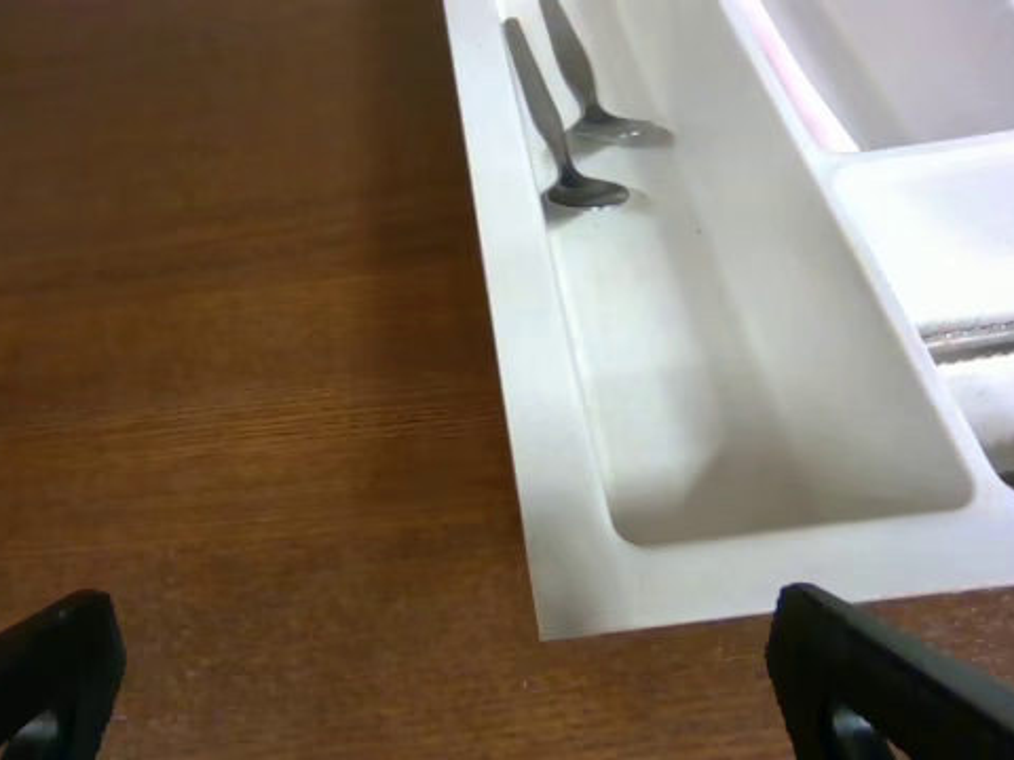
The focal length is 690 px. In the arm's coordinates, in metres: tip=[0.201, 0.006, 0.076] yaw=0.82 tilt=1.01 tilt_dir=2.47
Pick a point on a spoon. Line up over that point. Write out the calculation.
Spoon: pixel (577, 191)
Spot straight below the gripper: (487, 702)
Offset right in the picture ≈ 0.036 m
Offset up in the picture ≈ 0.169 m
Picture right, in the arm's axes = (cos(yaw), sin(yaw)) = (cos(0.82), sin(0.82)) = (0.682, 0.731)
Picture up, in the arm's axes = (-sin(yaw), cos(yaw)) = (-0.731, 0.682)
Move = offset right * picture right + offset up * picture up = 0.036 * (0.682, 0.731) + 0.169 * (-0.731, 0.682) = (-0.099, 0.142) m
Goal = tip + move = (0.201, 0.006) + (-0.099, 0.142) = (0.102, 0.148) m
Distance to move = sqrt((-0.099)^2 + 0.142^2) = 0.173 m
Lined up before moving (within 0.02 m)? 0.173 >= 0.02, so no
